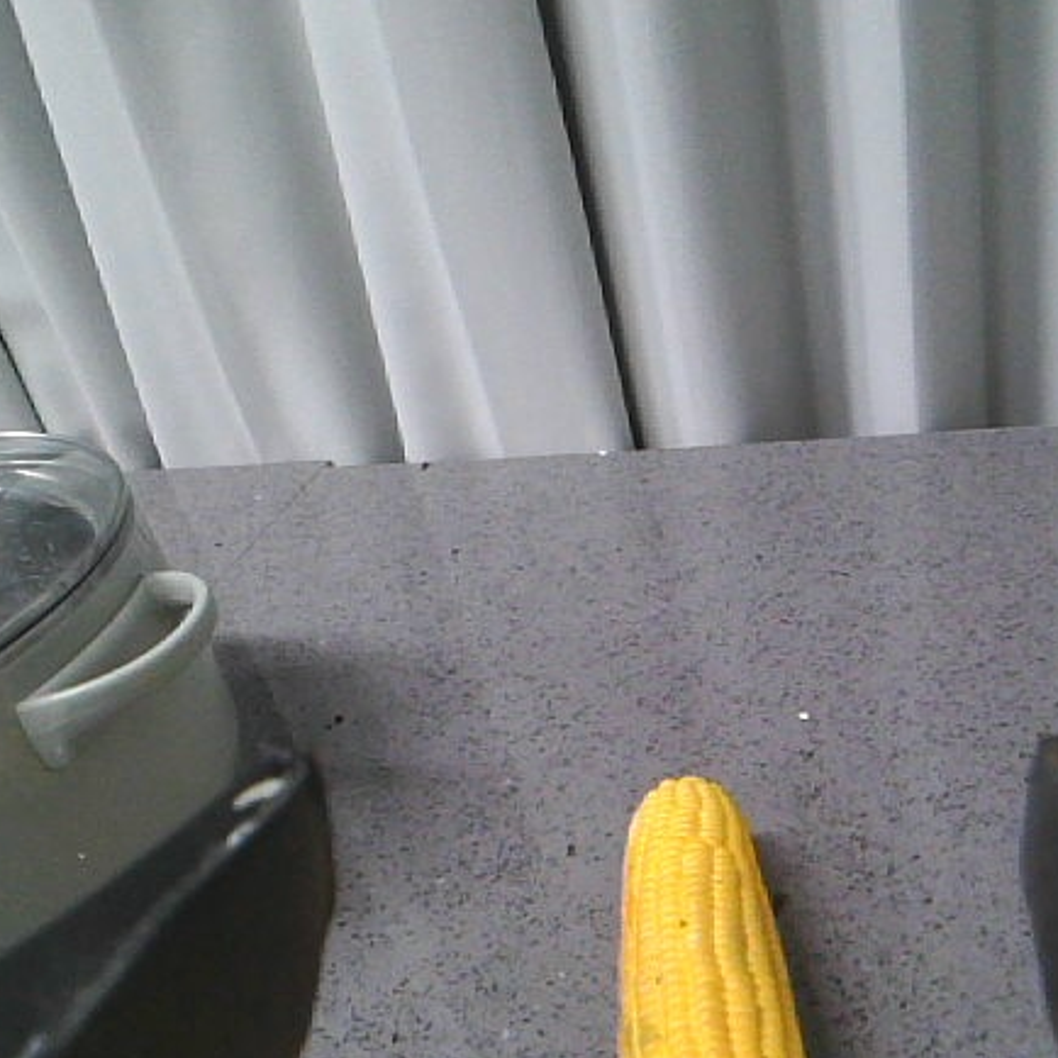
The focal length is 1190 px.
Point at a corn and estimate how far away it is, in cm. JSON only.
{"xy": [708, 1022], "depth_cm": 30.6}
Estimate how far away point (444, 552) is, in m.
0.65
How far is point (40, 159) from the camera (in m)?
0.73
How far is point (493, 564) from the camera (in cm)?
62.7
